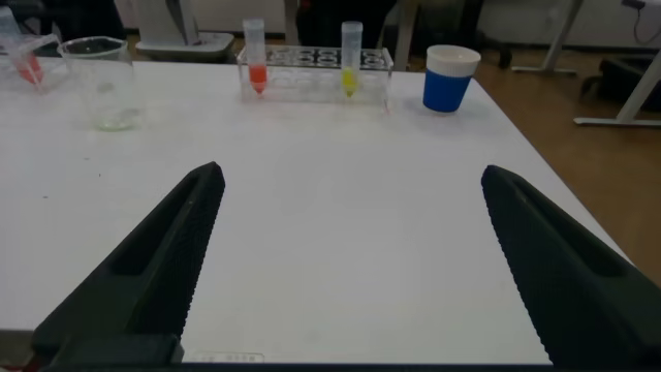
**How far from the camera would you say the point at (x=510, y=103) is? Roughly is fine.**
Looks like 8 ft.

**How far from the camera would you say the point at (x=427, y=278) is? Roughly is fine.**
Looks like 1 ft.

**How far from the camera would you say the point at (x=338, y=243) is? Roughly is fine.**
Looks like 1 ft.

**How far from the camera would you say the point at (x=642, y=132) is? Roughly is fine.**
Looks like 7 ft.

